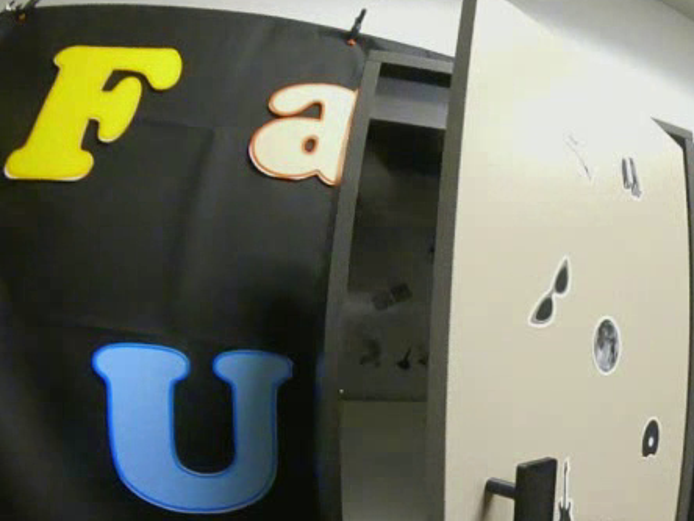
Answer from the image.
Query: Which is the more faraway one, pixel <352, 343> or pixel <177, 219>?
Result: pixel <177, 219>
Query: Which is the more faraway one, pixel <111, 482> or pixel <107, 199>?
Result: pixel <107, 199>
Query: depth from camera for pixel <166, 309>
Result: about 78.9 cm
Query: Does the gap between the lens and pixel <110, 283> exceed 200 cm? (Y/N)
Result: N
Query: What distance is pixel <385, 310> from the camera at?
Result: about 72.6 cm
